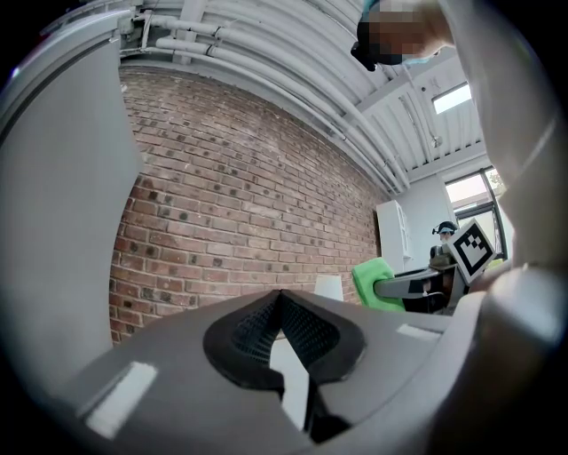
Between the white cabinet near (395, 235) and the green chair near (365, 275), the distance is 1.66 meters.
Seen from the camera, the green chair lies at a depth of 0.19 meters.
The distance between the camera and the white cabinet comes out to 1.32 meters.
